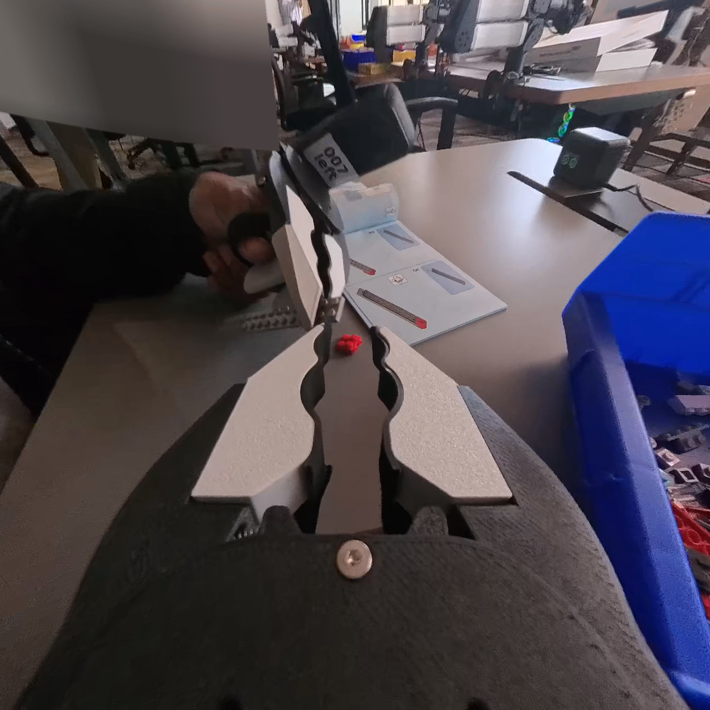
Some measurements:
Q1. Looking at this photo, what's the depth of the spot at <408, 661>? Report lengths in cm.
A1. The camera is 4.1cm from the spot at <408, 661>.

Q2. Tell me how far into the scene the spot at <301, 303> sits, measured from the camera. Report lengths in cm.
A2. Approximately 17.1cm.

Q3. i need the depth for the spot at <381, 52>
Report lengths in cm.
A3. Looks like 201.4cm.

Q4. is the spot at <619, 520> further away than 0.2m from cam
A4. no

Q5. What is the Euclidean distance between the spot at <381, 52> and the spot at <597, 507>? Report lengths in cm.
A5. approx 282.8cm

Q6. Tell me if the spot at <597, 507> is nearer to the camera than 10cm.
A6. no

